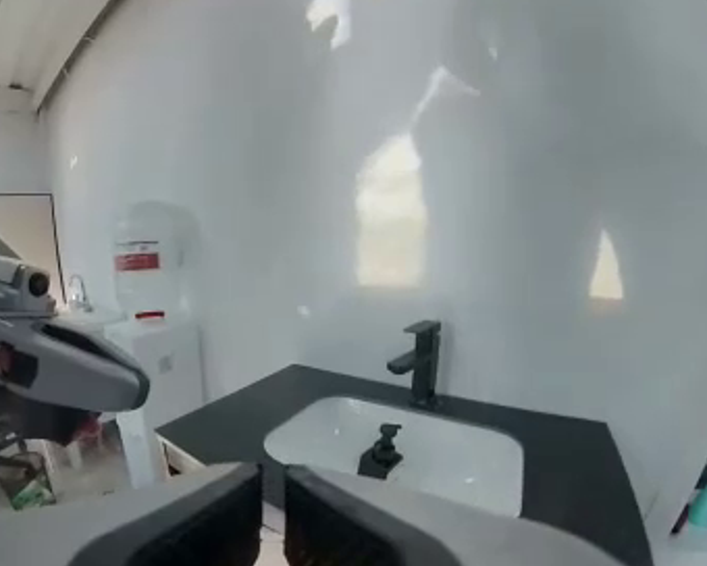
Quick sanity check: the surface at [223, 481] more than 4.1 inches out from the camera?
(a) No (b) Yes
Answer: (a)
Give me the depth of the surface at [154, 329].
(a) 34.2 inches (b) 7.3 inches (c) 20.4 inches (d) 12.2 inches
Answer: (a)
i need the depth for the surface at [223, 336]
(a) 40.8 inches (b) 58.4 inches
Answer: (a)
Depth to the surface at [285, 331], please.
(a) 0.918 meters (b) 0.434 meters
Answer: (a)
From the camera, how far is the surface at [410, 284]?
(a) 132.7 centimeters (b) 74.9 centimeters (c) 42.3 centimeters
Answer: (b)
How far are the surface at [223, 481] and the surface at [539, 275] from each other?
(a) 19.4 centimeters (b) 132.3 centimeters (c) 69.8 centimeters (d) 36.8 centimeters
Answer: (c)
